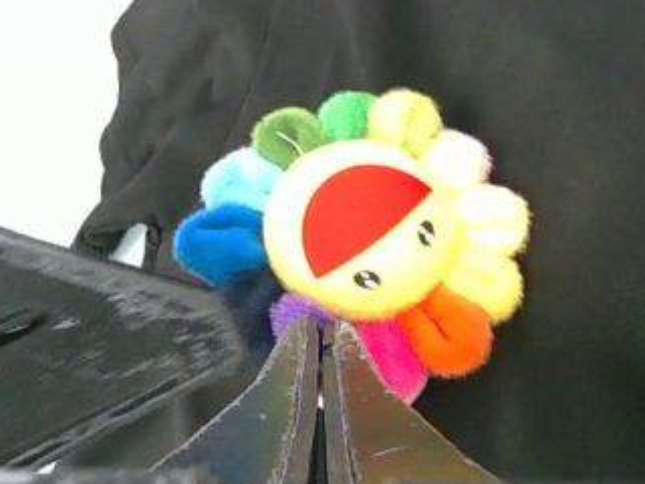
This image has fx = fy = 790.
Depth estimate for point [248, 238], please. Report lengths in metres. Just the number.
0.166
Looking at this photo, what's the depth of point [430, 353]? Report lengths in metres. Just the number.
0.158
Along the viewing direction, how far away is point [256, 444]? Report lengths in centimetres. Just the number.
8.6
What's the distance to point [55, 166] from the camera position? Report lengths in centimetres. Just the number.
43.7
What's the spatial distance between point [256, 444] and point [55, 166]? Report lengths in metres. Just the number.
0.383
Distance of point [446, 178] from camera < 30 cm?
Yes.
